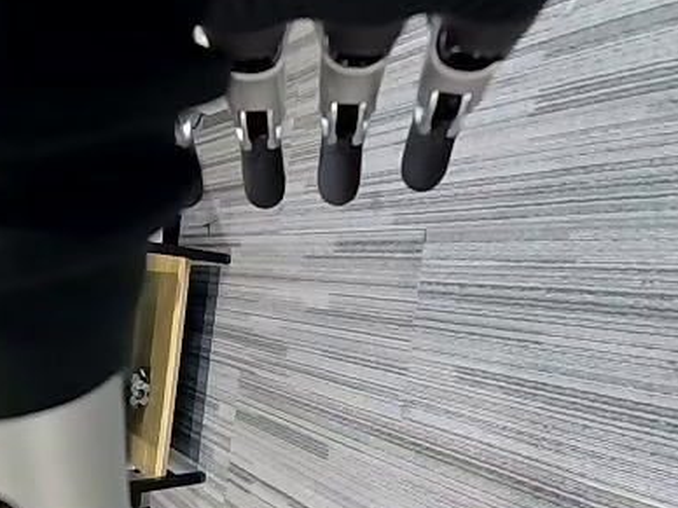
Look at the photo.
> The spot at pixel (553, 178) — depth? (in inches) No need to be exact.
28 in.
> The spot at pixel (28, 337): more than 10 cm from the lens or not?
No.
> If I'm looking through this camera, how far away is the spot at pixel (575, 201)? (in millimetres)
684 mm.
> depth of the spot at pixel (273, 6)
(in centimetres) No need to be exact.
7 cm.
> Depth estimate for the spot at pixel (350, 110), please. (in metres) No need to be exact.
0.15 m.
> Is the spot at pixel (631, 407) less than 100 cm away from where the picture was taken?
Yes.
